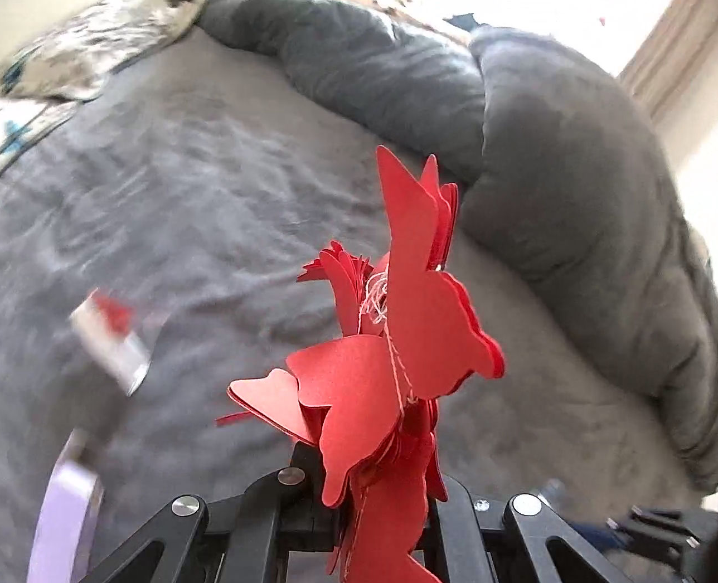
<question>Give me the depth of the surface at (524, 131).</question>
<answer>33.4 centimetres</answer>
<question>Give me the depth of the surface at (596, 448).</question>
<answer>32.0 centimetres</answer>
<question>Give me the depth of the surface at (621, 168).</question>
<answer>30.3 centimetres</answer>
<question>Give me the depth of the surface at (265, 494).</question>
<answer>6.9 centimetres</answer>
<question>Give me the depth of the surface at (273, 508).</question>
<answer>6.5 centimetres</answer>
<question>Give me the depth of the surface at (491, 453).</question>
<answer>28.5 centimetres</answer>
